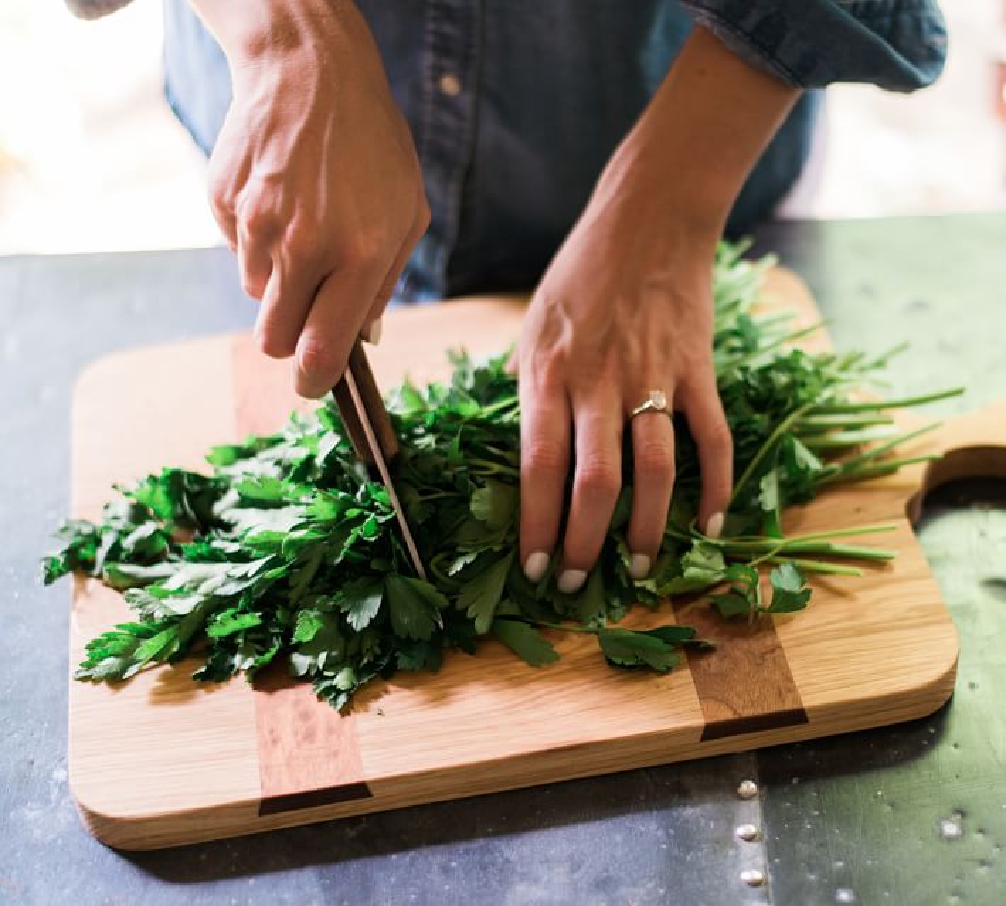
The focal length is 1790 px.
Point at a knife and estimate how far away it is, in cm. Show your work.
Position in the image: (371, 433)
Edges: (357, 339), (420, 577)
Size in pixels = √((420 - 357)² + (577 - 339)²) = 246 px
Real size ≈ 9.4 cm
Distance = focal length × real size / size in pixels = 1790 × 9.4 / 246 = 68.4 cm
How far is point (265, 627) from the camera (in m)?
0.691
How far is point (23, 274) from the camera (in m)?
0.922
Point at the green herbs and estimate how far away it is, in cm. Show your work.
Position in the image: (461, 508)
Edges: (50, 579), (907, 437)
Size in pixels = √((907 - 50)² + (579 - 437)²) = 869 px
Real size ≈ 34.5 cm
Distance = focal length × real size / size in pixels = 1790 × 34.5 / 869 = 71.1 cm
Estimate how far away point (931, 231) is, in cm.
90.8
